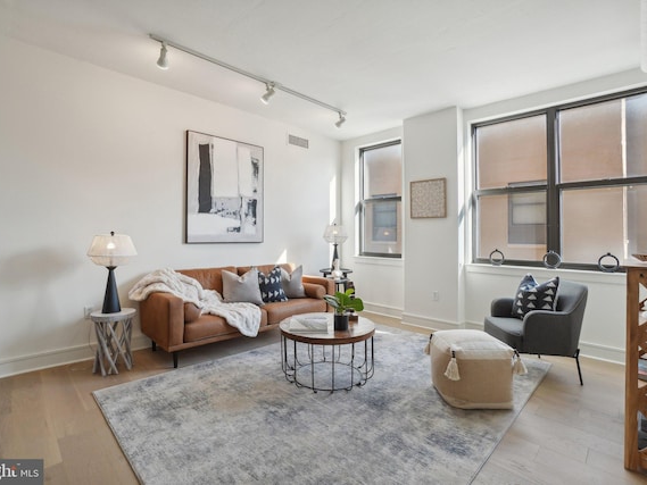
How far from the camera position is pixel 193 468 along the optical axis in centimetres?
175

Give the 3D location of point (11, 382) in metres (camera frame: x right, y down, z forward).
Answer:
(-2.53, 1.14, 2.79)

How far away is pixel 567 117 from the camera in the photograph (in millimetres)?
3682

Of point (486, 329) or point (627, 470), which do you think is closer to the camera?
point (627, 470)

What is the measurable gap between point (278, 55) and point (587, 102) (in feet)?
10.6

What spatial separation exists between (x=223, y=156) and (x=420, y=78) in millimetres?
2441

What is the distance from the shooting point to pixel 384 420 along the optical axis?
86.0 inches

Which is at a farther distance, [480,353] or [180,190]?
[180,190]

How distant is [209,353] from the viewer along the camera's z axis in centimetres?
347

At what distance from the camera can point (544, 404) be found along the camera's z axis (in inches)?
94.4

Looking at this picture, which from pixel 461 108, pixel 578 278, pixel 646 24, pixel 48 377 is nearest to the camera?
pixel 646 24

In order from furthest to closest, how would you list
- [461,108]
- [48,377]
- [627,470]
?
[461,108]
[48,377]
[627,470]

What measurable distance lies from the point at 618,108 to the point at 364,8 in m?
2.89

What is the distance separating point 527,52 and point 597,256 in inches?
85.1

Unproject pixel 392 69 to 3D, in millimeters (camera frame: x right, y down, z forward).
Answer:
(687, -1706, 3327)

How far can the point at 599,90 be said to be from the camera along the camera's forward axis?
11.1 ft

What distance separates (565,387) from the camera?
2659mm

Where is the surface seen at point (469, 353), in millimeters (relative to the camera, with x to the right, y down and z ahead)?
(1006, 769, 2318)

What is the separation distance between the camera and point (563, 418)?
7.27 feet

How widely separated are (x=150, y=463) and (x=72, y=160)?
2808 mm

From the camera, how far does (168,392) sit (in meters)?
2.60

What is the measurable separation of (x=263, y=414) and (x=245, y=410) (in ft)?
0.46
